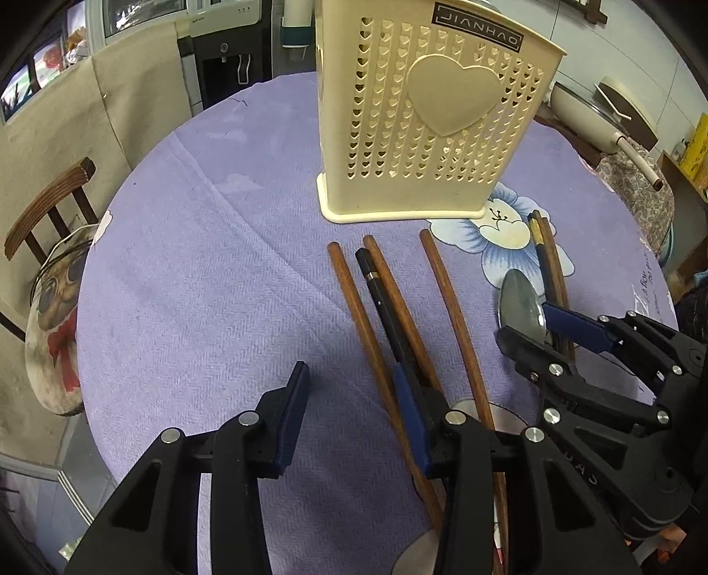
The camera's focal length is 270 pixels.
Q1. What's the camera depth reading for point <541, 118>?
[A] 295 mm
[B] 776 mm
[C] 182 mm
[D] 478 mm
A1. D

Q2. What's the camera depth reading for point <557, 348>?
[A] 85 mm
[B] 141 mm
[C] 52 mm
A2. B

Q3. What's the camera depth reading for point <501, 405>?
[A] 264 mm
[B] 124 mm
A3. B

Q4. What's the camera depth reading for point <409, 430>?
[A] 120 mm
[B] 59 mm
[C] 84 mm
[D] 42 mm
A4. C

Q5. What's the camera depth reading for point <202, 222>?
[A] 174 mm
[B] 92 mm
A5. A

